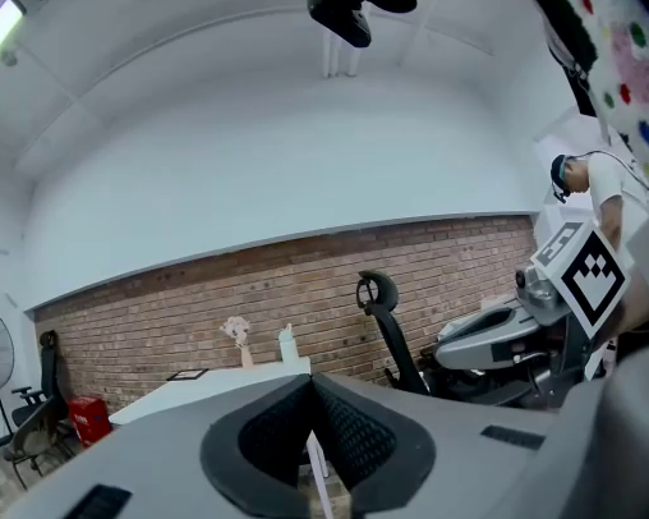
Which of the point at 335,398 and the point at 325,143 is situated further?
the point at 325,143

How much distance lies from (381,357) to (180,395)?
1.074 meters

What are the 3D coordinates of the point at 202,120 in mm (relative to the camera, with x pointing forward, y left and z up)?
(1106, 859, 1037)

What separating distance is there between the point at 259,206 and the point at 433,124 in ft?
4.845

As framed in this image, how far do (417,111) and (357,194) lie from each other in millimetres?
1012

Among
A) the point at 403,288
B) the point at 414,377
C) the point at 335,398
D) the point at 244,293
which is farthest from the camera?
the point at 403,288

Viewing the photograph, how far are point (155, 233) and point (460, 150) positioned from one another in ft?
7.348

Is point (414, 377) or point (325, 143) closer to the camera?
point (414, 377)

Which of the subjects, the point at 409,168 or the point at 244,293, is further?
the point at 409,168

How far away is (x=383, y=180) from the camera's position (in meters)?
1.128

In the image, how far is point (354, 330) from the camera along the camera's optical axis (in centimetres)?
106.5

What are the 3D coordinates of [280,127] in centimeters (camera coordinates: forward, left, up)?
(113.2, 27.4, 87.4)

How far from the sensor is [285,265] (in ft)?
3.631

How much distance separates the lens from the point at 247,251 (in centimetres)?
110.1

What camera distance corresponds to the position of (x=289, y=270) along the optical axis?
3.618 feet

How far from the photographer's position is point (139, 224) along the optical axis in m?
0.931

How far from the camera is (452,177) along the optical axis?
3.994 ft

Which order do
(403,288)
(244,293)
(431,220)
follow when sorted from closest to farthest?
(244,293)
(403,288)
(431,220)

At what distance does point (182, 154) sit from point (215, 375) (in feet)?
4.678

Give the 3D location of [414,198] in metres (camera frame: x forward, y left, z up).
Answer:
(1.133, -0.556, 0.381)

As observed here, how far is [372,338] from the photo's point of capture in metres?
1.065

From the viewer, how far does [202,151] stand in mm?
1058

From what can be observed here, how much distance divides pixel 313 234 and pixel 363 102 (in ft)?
3.650
